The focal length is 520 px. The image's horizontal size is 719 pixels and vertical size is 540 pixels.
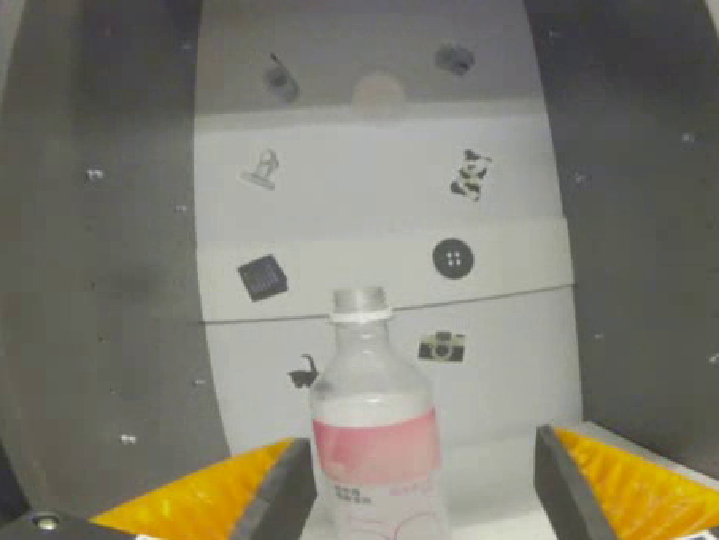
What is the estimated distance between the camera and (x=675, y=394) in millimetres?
332

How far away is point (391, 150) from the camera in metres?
0.490

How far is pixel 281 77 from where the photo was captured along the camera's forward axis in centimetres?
48.7

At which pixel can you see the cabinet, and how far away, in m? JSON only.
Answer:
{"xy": [364, 131], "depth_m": 0.489}

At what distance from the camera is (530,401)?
49.7cm

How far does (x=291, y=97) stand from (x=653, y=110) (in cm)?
34.6

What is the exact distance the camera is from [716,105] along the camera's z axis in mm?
234

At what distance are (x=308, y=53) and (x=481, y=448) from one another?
1.640 ft

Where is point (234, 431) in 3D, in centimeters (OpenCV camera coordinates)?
(-13.0, 18.9, 48.7)

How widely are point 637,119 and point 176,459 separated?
1.480 feet

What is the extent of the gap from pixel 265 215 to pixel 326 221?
59 mm

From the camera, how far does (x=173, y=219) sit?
1.348ft

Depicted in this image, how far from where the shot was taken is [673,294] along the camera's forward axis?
12.72 inches

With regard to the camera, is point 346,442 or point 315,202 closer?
point 346,442

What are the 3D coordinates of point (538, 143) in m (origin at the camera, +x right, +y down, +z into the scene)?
(0.188, -0.147, 0.491)

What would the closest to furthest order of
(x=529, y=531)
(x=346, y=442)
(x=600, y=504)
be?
(x=600, y=504), (x=346, y=442), (x=529, y=531)

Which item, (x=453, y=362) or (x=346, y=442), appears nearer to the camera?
(x=346, y=442)

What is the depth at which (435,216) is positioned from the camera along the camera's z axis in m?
0.491
